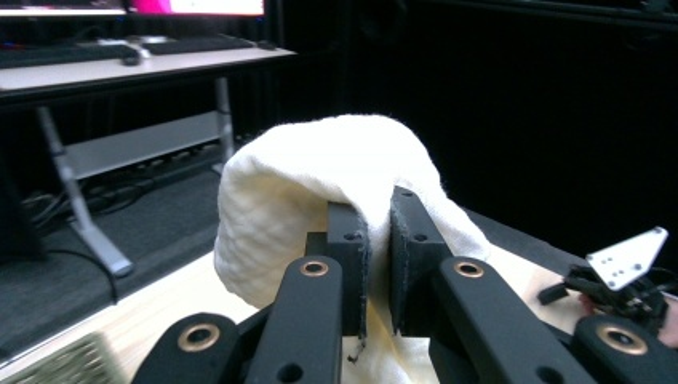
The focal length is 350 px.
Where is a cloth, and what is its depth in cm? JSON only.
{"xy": [338, 159], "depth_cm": 10.4}
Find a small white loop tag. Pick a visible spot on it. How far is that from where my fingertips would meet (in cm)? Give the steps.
Where the fingertips would meet: pixel (368, 215), depth ≈ 11.4 cm
Small white loop tag: pixel (622, 261), depth ≈ 37.6 cm
Ahead = object depth − fingertip depth = 37.6 − 11.4 = 26.2 cm
Right of the fingertips ≈ 30.0 cm
Down from the fingertips ≈ 6.8 cm
Distance = √(ahead² + right² + down²) = √(26.2² + 30.0² + 6.8²) = 40.4 cm
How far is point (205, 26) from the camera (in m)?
1.619
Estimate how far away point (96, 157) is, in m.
1.486
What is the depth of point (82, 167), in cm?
145.6
